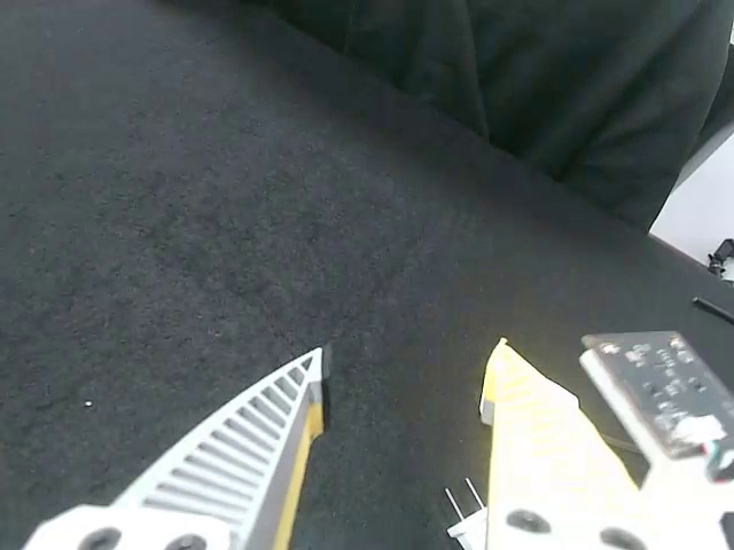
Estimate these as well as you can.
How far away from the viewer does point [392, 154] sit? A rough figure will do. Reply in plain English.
Maybe 39 centimetres.
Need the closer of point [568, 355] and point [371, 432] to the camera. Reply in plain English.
Closer: point [371, 432]
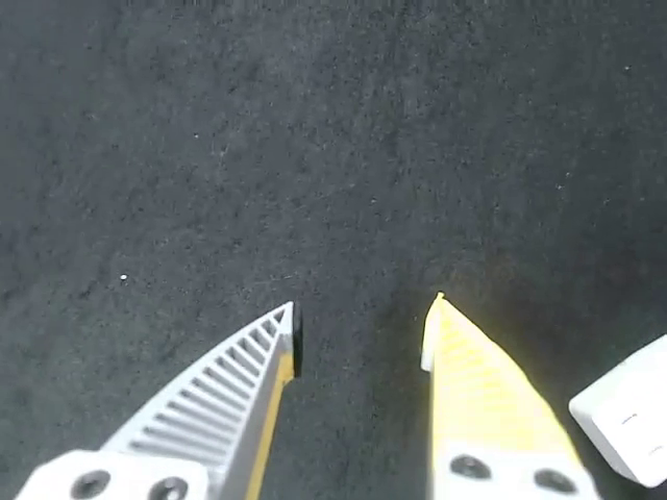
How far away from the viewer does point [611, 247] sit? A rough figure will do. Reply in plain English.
Maybe 18 centimetres.
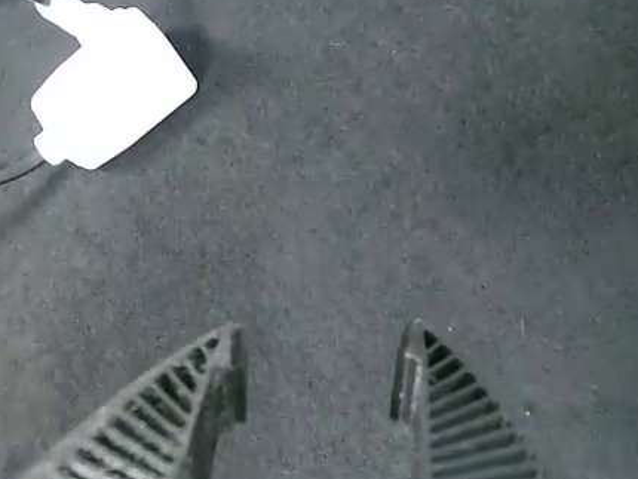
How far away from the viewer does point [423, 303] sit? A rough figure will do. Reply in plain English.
Maybe 20 centimetres.
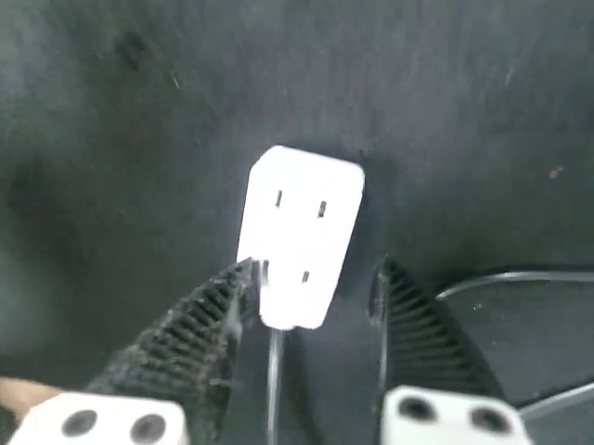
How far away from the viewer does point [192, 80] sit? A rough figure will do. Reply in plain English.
Maybe 12 centimetres.
